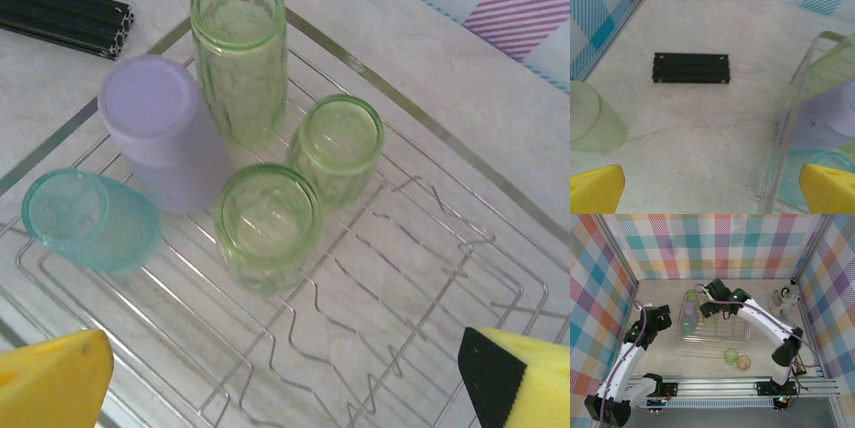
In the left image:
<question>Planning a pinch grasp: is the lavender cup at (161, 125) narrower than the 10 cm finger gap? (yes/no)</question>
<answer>yes</answer>
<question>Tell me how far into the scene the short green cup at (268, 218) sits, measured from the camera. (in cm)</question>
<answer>around 19.2 cm</answer>
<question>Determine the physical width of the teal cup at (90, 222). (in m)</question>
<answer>around 0.063 m</answer>
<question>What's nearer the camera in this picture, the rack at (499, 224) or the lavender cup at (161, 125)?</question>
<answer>the lavender cup</answer>
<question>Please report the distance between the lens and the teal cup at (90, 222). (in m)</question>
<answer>around 0.227 m</answer>
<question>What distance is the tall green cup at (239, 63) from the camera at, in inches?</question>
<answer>around 8.7 in</answer>
